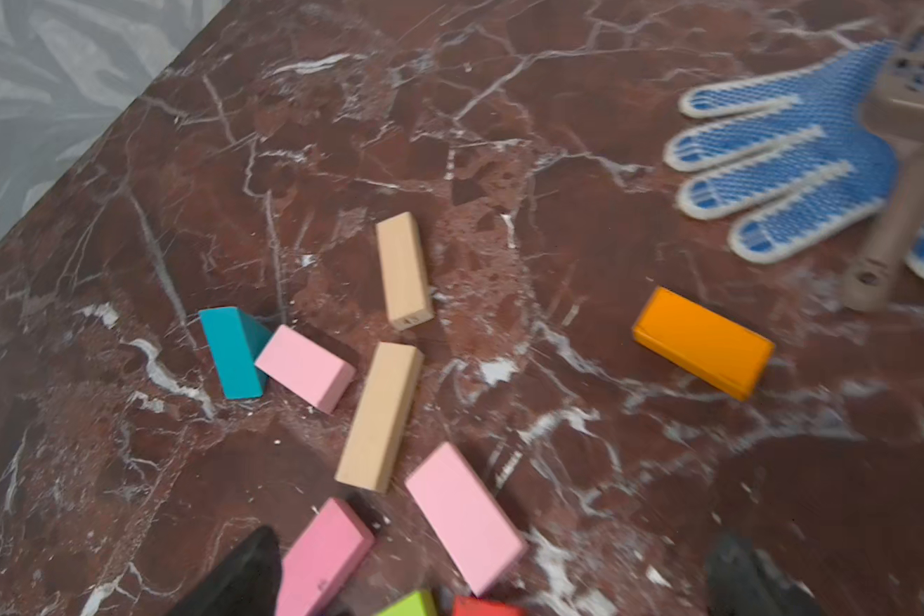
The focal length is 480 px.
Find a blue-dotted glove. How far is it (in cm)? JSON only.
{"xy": [793, 154], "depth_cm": 27.7}
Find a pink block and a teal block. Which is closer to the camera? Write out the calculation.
Pink block: at (484, 544), depth ≈ 22.0 cm
Teal block: at (235, 336), depth ≈ 30.2 cm
Comparison: 22.0 < 30.2
Closer to the camera: pink block
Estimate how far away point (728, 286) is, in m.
0.26
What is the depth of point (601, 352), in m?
0.26
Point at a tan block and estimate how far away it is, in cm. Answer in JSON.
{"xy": [390, 385], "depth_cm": 27.2}
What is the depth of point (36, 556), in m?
0.30
